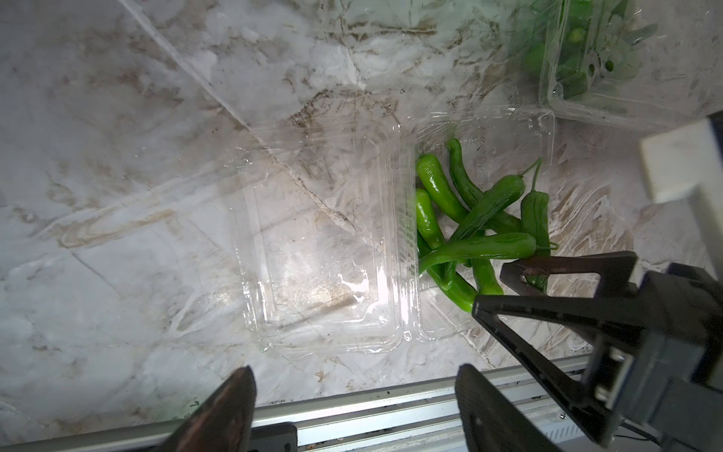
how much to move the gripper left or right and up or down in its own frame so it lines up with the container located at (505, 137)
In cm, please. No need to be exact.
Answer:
To center the container located at (505, 137) on the tool axis, the gripper moves 15cm right and 5cm up.
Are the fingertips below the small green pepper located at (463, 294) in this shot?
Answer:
Yes.
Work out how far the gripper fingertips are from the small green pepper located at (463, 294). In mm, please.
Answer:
Around 154mm to the small green pepper located at (463, 294).
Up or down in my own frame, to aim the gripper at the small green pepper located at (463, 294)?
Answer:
In the gripper frame, pointing straight at the small green pepper located at (463, 294) requires the gripper to move down.
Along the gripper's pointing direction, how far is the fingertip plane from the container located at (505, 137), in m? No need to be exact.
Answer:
Still 0.21m.
